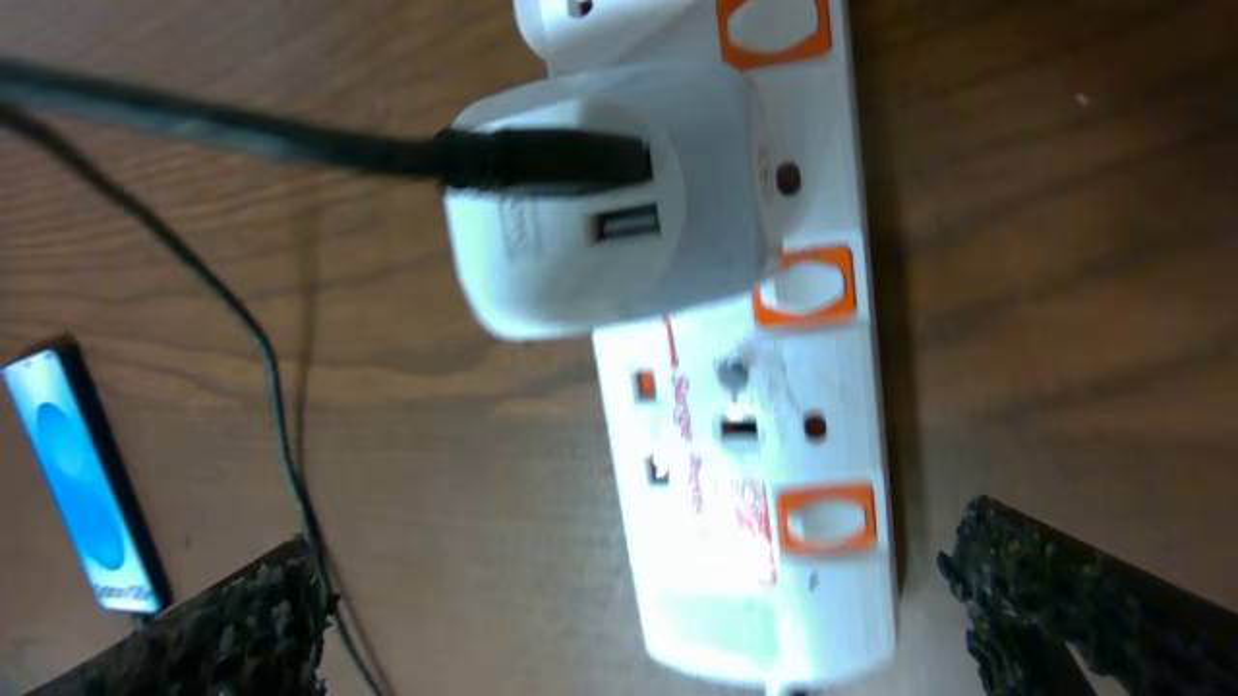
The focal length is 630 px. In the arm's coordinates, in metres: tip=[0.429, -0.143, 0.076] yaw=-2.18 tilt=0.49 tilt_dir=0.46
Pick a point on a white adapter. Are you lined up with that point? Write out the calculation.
White adapter: pixel (583, 261)
Going straight down, the gripper lands at: (722, 448)
Gap right in the image: about -0.018 m
Gap up in the image: about 0.045 m
Image right, in the arm's axes = (cos(yaw), sin(yaw)) = (cos(-2.18), sin(-2.18)) = (-0.572, -0.820)
Image up, in the arm's axes = (-sin(yaw), cos(yaw)) = (0.820, -0.572)
Move = gap right * image right + gap up * image up = -0.018 * (-0.572, -0.820) + 0.045 * (0.820, -0.572) = (0.047, -0.011) m
Target = tip + move = (0.429, -0.143) + (0.047, -0.011) = (0.476, -0.154) m
Distance to move = sqrt(0.047^2 + (-0.011)^2) = 0.048 m
Lined up (within 0.02 m)? 0.048 >= 0.02, so no
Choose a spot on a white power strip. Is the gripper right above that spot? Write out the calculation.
White power strip: pixel (741, 395)
Going straight down, the gripper lands at: (722, 448)
Gap right in the image: about 0.004 m
Gap up in the image: about 0.014 m
Image right, in the arm's axes = (cos(yaw), sin(yaw)) = (cos(-2.18), sin(-2.18)) = (-0.572, -0.820)
Image up, in the arm's axes = (-sin(yaw), cos(yaw)) = (0.820, -0.572)
Move = gap right * image right + gap up * image up = 0.004 * (-0.572, -0.820) + 0.014 * (0.820, -0.572) = (0.009, -0.011) m
Target = tip + move = (0.429, -0.143) + (0.009, -0.011) = (0.438, -0.154) m
Distance to move = sqrt(0.009^2 + (-0.011)^2) = 0.014 m
Lined up (within 0.02 m)? 0.014 < 0.02, so yes
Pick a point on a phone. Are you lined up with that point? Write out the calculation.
Phone: pixel (45, 377)
Going straight down, the gripper lands at: (722, 448)
Gap right in the image: about -0.381 m
Gap up in the image: about -0.034 m (measured parallel to the ground, though from here the point appears above the landing spot)
Image right, in the arm's axes = (cos(yaw), sin(yaw)) = (cos(-2.18), sin(-2.18)) = (-0.572, -0.820)
Image up, in the arm's axes = (-sin(yaw), cos(yaw)) = (0.820, -0.572)
Move = gap right * image right + gap up * image up = -0.381 * (-0.572, -0.820) + (-0.034) * (0.820, -0.572) = (0.190, 0.332) m
Target = tip + move = (0.429, -0.143) + (0.190, 0.332) = (0.619, 0.189) m
Distance to move = sqrt(0.190^2 + 0.332^2) = 0.383 m
Lined up (within 0.02 m)? 0.383 >= 0.02, so no
